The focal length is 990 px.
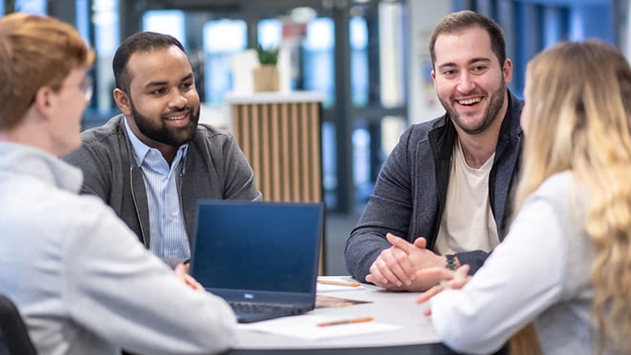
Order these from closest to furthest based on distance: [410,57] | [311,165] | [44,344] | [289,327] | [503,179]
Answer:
[44,344], [289,327], [503,179], [311,165], [410,57]

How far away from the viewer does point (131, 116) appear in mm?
2904

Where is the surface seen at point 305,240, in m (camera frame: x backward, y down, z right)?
(-2.06, 0.13, -0.02)

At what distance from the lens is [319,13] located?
449 inches

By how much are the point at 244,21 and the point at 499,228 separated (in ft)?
29.2

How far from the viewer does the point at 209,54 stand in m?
11.3

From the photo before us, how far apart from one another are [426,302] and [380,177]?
2.58 ft

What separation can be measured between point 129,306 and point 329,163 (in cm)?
1002

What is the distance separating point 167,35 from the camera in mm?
2899

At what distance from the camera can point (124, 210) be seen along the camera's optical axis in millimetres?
2769

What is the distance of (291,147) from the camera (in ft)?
18.7

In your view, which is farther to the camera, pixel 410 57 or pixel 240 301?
pixel 410 57

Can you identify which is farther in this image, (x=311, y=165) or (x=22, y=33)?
(x=311, y=165)

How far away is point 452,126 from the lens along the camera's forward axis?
9.63ft

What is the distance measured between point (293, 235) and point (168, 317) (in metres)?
0.48

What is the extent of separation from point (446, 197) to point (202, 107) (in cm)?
559

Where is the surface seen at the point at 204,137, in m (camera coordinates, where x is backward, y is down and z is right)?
(-2.98, -0.12, -0.33)

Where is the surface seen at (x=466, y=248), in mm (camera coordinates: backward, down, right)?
(-2807, 201, 425)

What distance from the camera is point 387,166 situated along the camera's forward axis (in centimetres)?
297

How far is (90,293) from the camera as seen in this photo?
159cm

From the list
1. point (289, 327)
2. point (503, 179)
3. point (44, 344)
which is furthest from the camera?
point (503, 179)

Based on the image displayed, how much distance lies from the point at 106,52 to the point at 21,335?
10071 millimetres

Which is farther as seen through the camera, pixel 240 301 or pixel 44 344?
pixel 240 301
